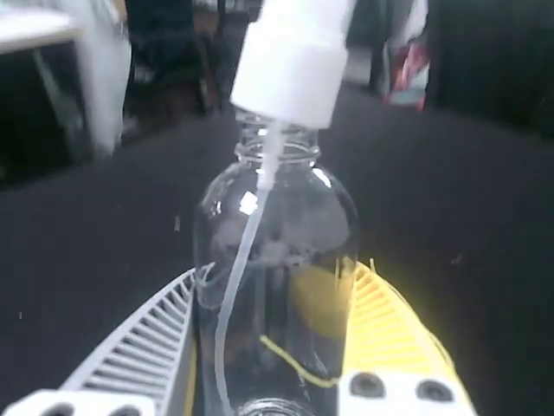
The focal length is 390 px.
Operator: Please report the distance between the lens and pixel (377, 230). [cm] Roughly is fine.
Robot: Looks like 30 centimeters.
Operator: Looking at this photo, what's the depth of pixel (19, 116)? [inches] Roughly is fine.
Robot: Depth: 56 inches.
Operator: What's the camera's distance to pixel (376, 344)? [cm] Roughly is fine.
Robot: Pixel (376, 344) sits about 9 centimeters away.
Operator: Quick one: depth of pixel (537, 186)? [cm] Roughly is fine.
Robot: 34 centimeters, roughly.
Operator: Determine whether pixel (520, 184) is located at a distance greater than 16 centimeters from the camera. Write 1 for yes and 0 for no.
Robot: 1
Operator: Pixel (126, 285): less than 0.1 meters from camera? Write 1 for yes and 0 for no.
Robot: 0
